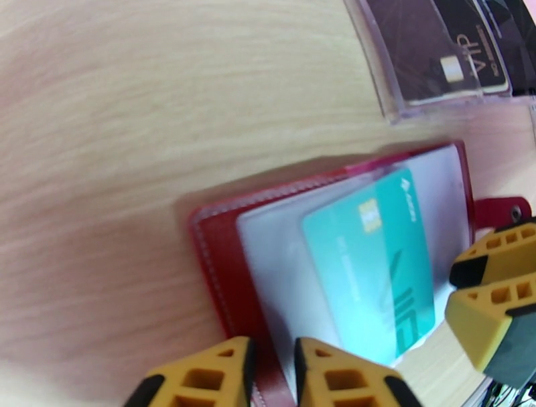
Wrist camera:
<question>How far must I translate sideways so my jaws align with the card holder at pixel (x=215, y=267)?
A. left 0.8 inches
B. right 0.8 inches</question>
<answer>A</answer>
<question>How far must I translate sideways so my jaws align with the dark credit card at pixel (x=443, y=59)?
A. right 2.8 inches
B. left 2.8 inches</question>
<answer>A</answer>
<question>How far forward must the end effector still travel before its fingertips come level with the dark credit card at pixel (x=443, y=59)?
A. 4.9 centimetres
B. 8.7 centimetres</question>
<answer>A</answer>
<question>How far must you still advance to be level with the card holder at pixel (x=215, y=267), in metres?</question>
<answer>0.012 metres.</answer>
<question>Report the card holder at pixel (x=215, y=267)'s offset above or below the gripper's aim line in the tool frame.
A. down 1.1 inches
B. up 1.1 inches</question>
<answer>B</answer>
